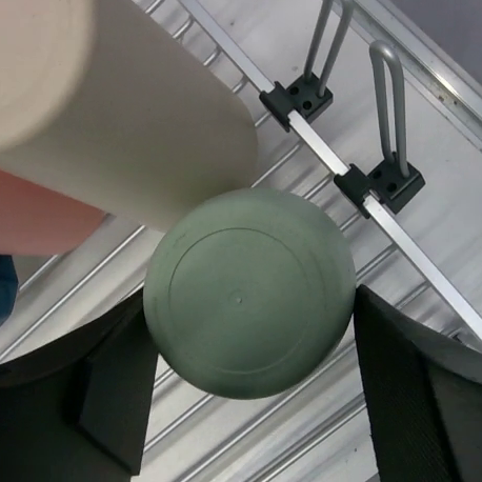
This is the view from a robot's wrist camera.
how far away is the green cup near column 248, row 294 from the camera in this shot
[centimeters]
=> Approximately 11.2 cm
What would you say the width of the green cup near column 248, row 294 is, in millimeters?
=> Approximately 63 mm
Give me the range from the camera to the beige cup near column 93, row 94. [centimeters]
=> Approximately 10.6 cm
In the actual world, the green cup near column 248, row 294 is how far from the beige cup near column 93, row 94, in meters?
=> Approximately 0.066 m
